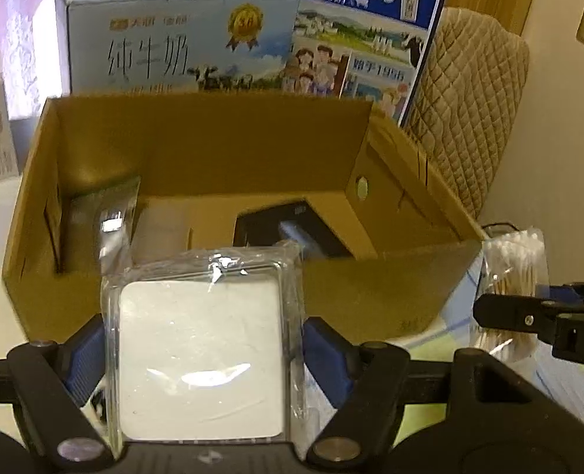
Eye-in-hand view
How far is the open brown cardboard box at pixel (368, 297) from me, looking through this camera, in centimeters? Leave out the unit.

30.8

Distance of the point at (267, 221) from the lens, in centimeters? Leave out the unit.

39.8

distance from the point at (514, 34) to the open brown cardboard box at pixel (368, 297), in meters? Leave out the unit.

0.805

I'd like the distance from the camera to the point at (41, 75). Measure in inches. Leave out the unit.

45.2

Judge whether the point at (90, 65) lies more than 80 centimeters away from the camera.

No

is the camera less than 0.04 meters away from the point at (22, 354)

No

